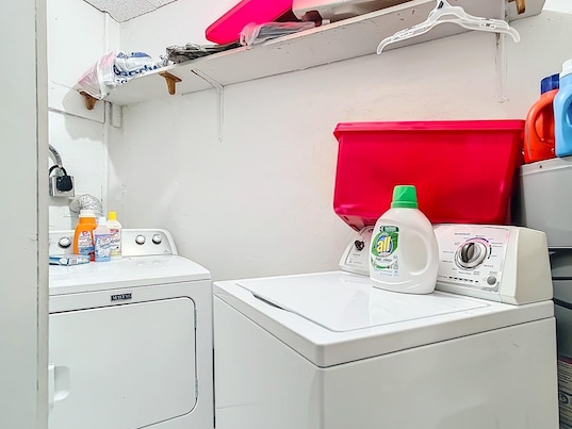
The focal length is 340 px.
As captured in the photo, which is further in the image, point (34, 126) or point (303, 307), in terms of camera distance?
point (303, 307)

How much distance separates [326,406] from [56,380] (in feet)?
3.33

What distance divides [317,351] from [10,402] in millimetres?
421

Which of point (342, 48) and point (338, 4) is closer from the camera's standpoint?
point (338, 4)

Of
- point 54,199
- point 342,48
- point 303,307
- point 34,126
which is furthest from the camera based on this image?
point 54,199

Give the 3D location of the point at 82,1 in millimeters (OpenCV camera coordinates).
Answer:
(-1249, -1303, 2095)

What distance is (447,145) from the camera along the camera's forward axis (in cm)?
106

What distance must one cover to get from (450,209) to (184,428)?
1.29 m

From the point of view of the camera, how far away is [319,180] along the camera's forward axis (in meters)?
1.63

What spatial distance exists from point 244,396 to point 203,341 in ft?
2.14

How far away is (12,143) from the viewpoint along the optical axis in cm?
43

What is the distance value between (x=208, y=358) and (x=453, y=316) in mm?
1073

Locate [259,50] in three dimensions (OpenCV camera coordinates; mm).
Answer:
(-116, -706, 1481)

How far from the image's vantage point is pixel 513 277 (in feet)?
2.44

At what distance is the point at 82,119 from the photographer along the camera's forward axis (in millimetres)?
2111

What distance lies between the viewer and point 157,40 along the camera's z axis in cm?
215

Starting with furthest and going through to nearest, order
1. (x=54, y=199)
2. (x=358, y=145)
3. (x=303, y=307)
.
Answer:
1. (x=54, y=199)
2. (x=358, y=145)
3. (x=303, y=307)

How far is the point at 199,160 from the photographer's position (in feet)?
6.46

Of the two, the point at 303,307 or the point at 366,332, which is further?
the point at 303,307

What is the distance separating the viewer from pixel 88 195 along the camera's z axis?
6.71ft

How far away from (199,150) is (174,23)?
82cm

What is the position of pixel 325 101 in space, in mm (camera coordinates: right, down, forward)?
(188, -538, 1635)

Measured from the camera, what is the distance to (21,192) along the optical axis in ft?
1.44
